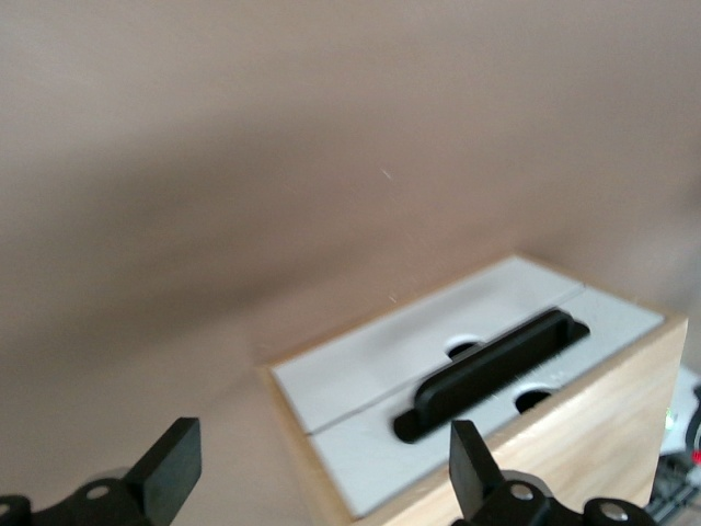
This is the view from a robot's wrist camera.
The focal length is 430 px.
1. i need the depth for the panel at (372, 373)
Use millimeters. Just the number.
394
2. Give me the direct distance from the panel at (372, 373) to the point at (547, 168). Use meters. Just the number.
0.344
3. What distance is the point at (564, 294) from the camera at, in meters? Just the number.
0.453
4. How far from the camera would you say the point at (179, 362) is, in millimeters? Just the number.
382
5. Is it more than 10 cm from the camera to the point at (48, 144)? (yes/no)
Yes.
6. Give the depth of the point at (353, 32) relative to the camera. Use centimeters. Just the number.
36.0
